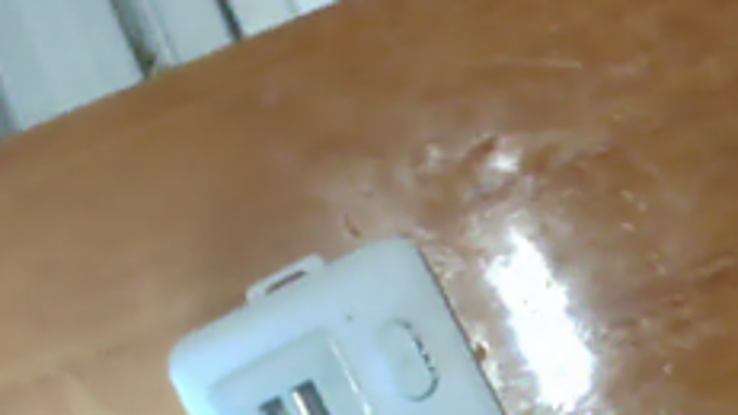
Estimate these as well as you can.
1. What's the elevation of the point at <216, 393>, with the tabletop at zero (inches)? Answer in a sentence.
Relative to the tabletop, the height of the point at <216, 393> is 1.3 inches.
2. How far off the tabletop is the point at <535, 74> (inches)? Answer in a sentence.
The point at <535, 74> is 0.0 inches above the tabletop.
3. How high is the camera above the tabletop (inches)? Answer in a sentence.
The lens's height over the tabletop is 15.2 inches.
